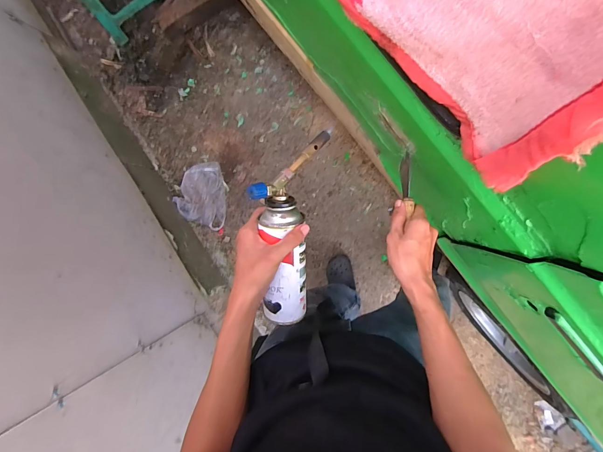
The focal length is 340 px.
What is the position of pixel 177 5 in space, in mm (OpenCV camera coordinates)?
(-497, -883, 1356)

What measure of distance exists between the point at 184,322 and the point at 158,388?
0.769ft

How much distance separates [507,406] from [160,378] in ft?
4.168

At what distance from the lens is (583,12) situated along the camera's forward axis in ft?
0.614

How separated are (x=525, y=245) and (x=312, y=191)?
0.996 m

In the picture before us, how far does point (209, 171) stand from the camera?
1413mm

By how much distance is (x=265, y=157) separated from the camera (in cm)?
139.4

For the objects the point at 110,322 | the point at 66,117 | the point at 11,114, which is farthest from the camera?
the point at 66,117

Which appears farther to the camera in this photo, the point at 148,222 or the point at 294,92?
the point at 294,92

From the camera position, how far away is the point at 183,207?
137.6cm

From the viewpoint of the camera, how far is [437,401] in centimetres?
42.0

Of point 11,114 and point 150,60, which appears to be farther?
point 150,60

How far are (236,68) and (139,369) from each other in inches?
45.39

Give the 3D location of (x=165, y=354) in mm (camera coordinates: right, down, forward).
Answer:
(-339, 320, 845)

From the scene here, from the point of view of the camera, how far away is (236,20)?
137.3 centimetres

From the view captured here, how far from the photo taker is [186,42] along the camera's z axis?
1407mm

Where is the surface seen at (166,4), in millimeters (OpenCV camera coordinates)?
(-553, -906, 1389)

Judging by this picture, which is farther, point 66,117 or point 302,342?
point 66,117

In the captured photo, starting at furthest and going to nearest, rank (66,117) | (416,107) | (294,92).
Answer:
(294,92) → (66,117) → (416,107)

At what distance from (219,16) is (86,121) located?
0.671 metres

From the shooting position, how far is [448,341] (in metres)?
0.433

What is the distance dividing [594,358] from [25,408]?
81.4cm

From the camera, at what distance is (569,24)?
0.198m
